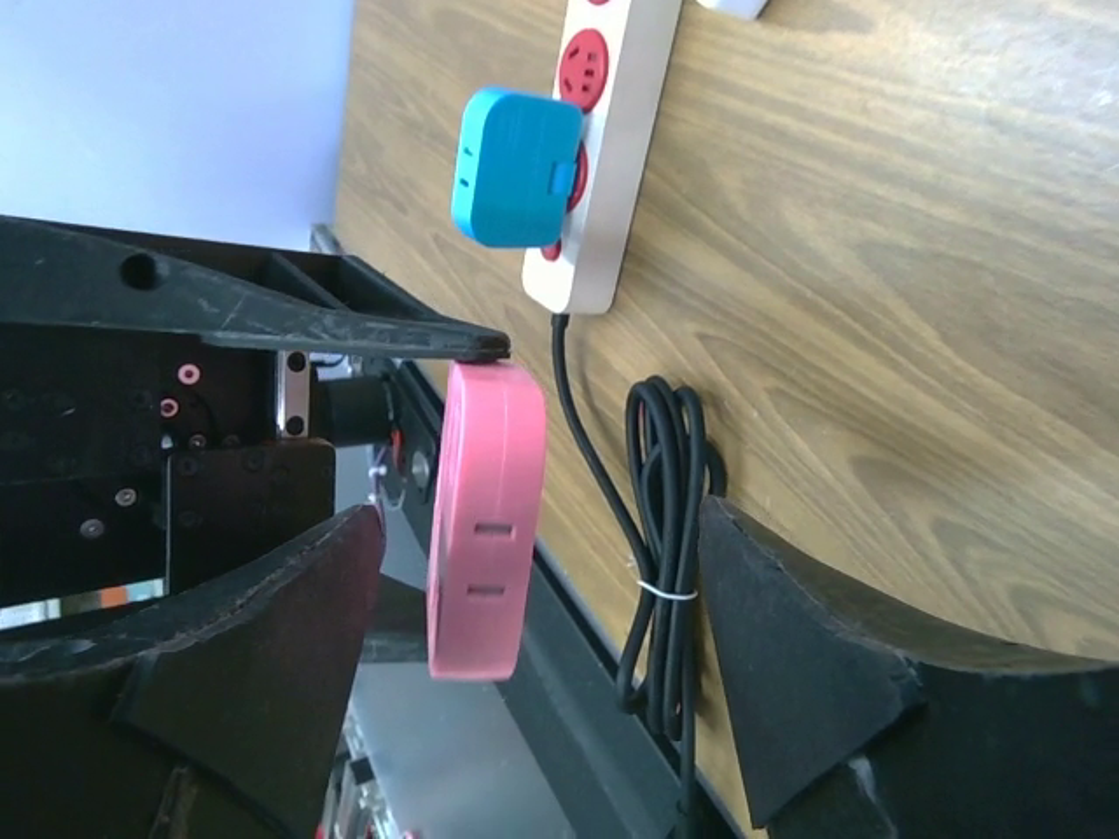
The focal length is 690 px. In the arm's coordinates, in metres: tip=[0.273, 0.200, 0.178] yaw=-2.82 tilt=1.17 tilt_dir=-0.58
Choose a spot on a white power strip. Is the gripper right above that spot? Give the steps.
White power strip: at (616, 42)
Spot straight below the gripper: (915, 460)
Error right in the image ≈ -0.111 m
Error up in the image ≈ 0.172 m
Image right, in the arm's axes = (cos(yaw), sin(yaw)) = (cos(-2.82), sin(-2.82)) = (-0.949, -0.316)
Image up, in the arm's axes = (-sin(yaw), cos(yaw)) = (0.316, -0.949)
Move = error right × image right + error up × image up = -0.111 × (-0.949, -0.316) + 0.172 × (0.316, -0.949) = (0.160, -0.128) m
Target = tip + move = (0.273, 0.200) + (0.160, -0.128) = (0.433, 0.072) m
Length of the move = √(0.160² + (-0.128)²) = 0.205 m
Lined up (within 0.02 m)? 0.205 ≥ 0.02, so no
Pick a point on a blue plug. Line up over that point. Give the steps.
Blue plug: at (518, 140)
Spot straight below the gripper: (915, 460)
Error right in the image ≈ -0.132 m
Error up in the image ≈ 0.130 m
Image right, in the arm's axes = (cos(yaw), sin(yaw)) = (cos(-2.82), sin(-2.82)) = (-0.949, -0.316)
Image up, in the arm's axes = (-sin(yaw), cos(yaw)) = (0.316, -0.949)
Move = error right × image right + error up × image up = -0.132 × (-0.949, -0.316) + 0.130 × (0.316, -0.949) = (0.166, -0.082) m
Target = tip + move = (0.273, 0.200) + (0.166, -0.082) = (0.439, 0.118) m
Length of the move = √(0.166² + (-0.082)²) = 0.185 m
Lined up already (within 0.02 m)? 0.185 ≥ 0.02, so no
